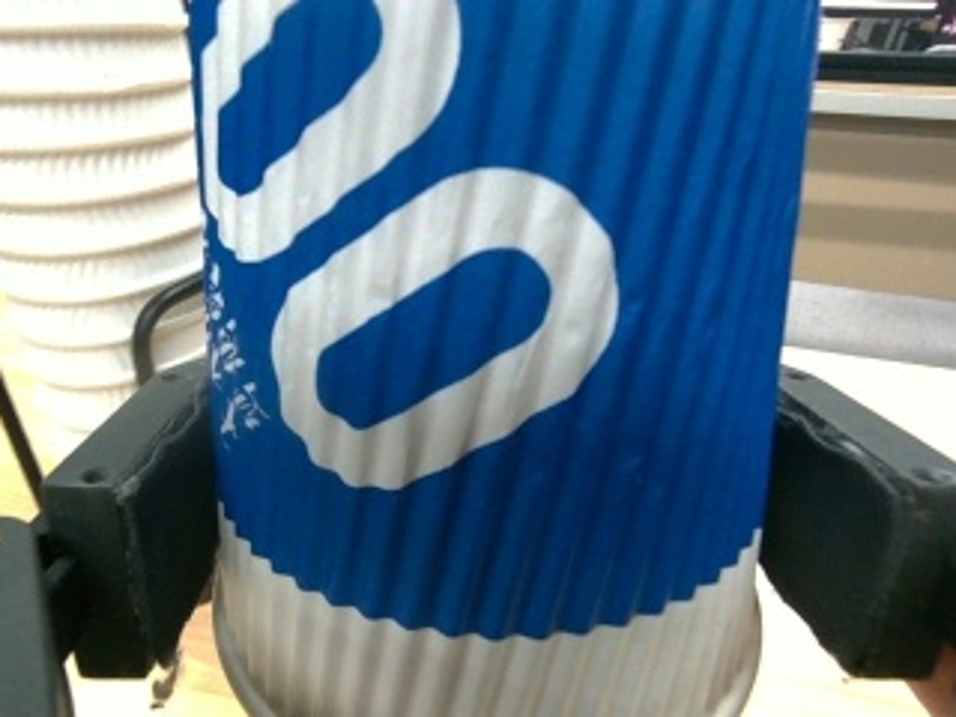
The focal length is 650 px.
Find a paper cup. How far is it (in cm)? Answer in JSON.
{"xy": [500, 204], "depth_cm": 5.2}
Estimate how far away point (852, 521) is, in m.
0.070
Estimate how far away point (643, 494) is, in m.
0.061
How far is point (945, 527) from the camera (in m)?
0.064
